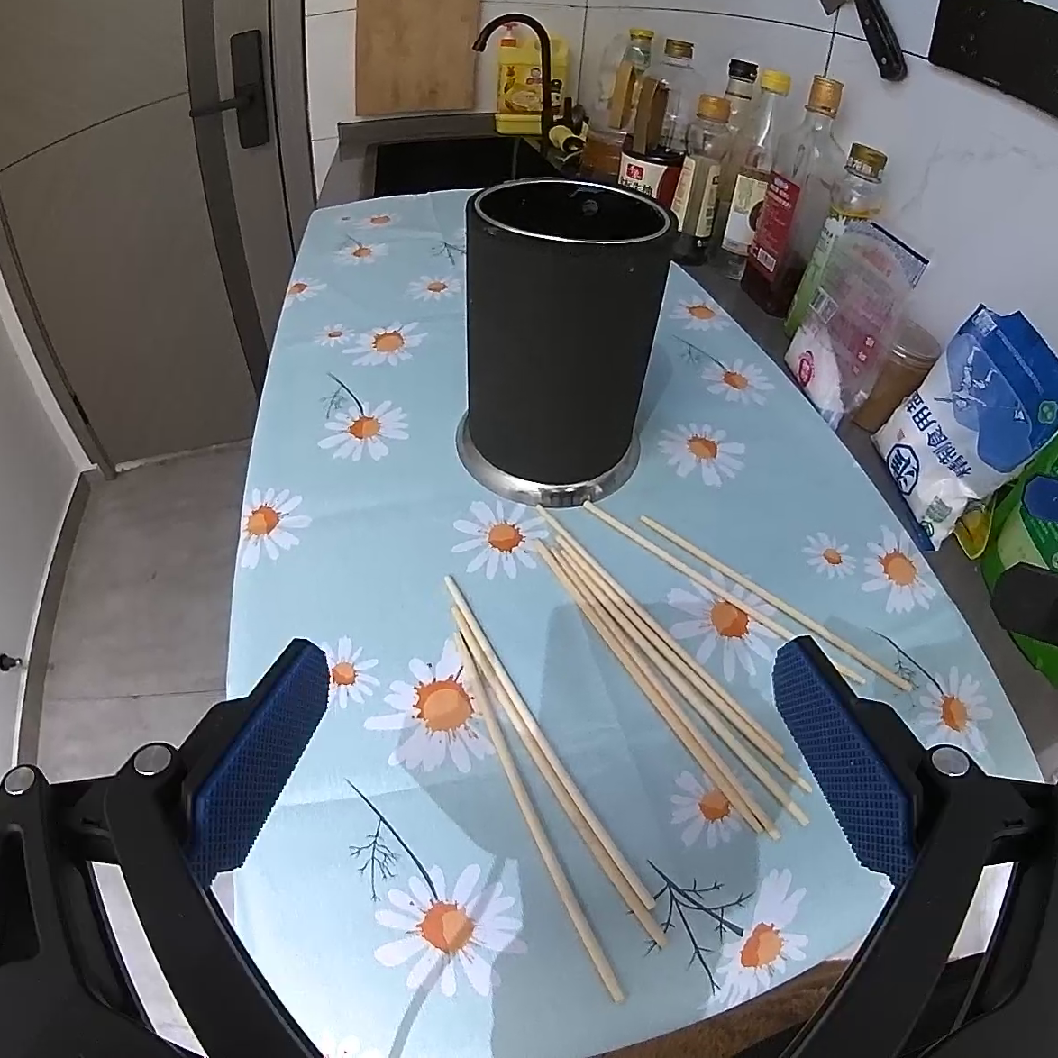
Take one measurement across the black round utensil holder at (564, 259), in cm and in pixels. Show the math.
True size ≈ 9.7 cm
Edges: (468, 332), (654, 332)
Size in the image = 654 - 468 = 186 px
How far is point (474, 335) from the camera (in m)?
0.29
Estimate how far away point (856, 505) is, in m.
0.35
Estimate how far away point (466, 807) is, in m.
0.21
